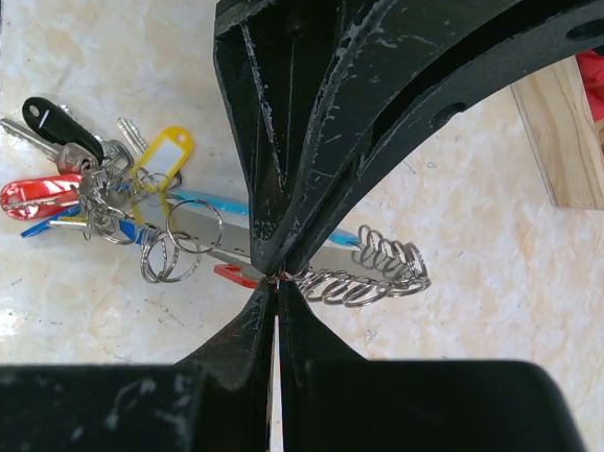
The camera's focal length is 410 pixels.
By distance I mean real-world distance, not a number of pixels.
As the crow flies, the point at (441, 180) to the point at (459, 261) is 8.0 cm.
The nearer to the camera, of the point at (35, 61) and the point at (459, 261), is the point at (35, 61).
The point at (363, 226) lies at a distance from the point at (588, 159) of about 22.6 cm.
